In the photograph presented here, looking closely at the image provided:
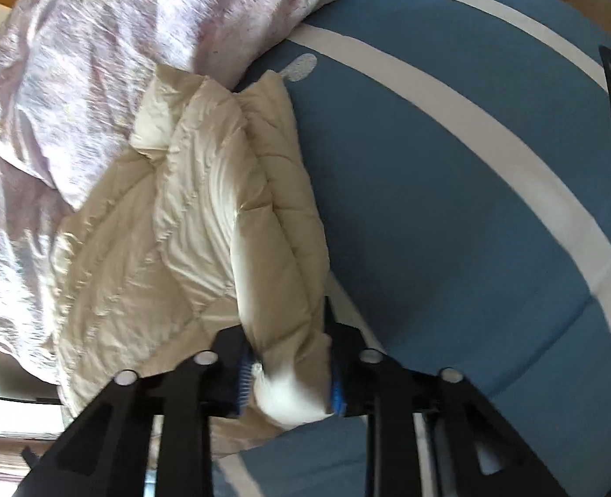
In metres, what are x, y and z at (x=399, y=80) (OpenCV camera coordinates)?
(0.055, -0.094, 0.125)

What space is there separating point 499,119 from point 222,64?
0.230m

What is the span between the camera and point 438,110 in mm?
111

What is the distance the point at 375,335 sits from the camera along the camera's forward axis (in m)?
0.110

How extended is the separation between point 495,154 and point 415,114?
0.046 meters

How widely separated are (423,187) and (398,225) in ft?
0.068

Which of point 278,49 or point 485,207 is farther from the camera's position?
point 278,49

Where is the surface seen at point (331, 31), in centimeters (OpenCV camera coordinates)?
(2.4, -17.1, 16.3)

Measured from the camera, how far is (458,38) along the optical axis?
0.107 metres

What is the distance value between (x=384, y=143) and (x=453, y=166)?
0.124ft

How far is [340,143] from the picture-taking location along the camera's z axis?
0.139 meters

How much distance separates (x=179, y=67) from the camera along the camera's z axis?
0.632 ft

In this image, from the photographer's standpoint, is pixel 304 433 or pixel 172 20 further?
pixel 172 20

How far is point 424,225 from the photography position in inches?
4.25

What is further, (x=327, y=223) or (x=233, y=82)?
(x=233, y=82)

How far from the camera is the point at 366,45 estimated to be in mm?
142

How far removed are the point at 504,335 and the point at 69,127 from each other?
37.4 centimetres

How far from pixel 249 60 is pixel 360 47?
4.60 inches

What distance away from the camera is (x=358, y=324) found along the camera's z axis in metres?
0.115

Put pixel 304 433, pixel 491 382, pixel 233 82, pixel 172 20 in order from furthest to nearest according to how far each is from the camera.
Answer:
pixel 233 82 > pixel 172 20 > pixel 304 433 > pixel 491 382

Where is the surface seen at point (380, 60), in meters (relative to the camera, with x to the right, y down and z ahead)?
(0.049, -0.116, 0.135)

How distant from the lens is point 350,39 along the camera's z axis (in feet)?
0.496

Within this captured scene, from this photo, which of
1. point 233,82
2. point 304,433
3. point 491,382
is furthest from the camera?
point 233,82
